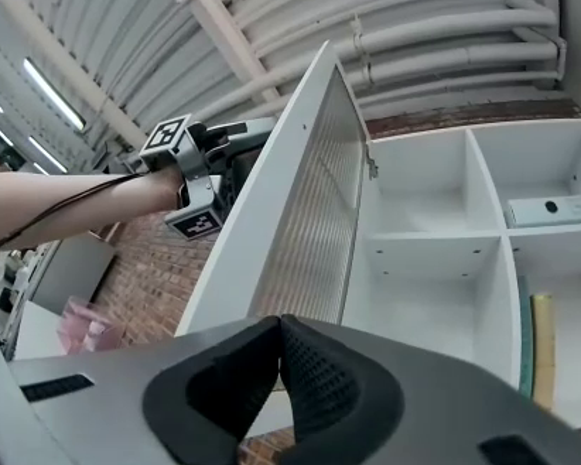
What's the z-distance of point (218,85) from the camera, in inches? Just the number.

67.1

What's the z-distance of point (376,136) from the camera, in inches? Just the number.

45.0

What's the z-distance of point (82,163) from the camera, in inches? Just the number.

148.9

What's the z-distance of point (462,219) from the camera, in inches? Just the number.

23.9

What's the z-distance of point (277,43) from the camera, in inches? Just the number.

49.3

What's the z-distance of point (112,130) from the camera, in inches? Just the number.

107.7

